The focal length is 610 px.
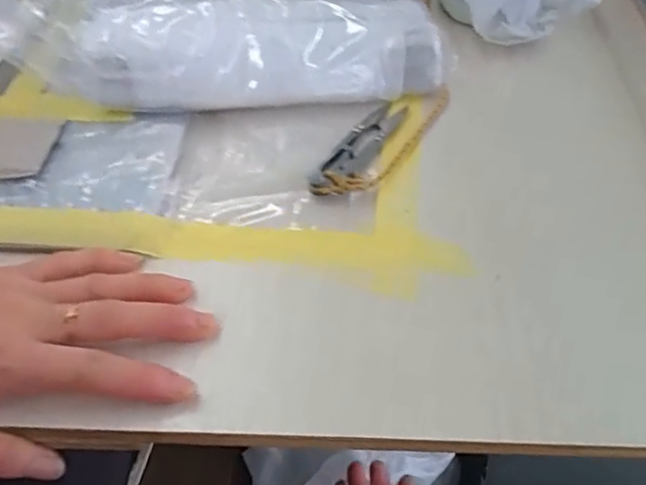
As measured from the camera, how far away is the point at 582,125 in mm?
415

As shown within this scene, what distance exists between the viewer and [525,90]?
1.425 feet

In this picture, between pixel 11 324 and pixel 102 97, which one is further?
pixel 102 97

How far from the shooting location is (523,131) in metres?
0.421

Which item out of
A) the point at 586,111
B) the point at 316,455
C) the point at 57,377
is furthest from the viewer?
the point at 316,455

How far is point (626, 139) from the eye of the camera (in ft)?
1.300

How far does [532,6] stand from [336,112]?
0.585ft

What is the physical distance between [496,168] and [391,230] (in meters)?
0.124

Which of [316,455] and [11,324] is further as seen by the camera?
[316,455]

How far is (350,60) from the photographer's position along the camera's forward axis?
39.8 centimetres

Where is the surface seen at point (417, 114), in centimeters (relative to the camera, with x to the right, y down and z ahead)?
(6.3, -8.5, 40.1)

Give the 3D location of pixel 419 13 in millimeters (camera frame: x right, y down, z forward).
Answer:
(68, -160, 426)

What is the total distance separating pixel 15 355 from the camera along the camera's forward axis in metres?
0.250

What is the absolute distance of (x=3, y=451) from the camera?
260 millimetres

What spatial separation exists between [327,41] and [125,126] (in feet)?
0.454

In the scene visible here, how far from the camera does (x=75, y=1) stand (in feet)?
1.321

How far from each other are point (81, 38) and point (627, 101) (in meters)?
0.358

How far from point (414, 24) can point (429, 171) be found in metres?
0.100

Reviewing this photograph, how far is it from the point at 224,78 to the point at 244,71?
0.51 inches

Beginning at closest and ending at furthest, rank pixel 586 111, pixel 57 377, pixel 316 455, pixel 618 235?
pixel 57 377 → pixel 618 235 → pixel 586 111 → pixel 316 455

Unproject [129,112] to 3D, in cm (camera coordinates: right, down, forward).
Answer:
(-11.8, -7.9, 38.4)

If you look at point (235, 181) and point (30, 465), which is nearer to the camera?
point (30, 465)

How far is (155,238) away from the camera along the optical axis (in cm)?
32.3
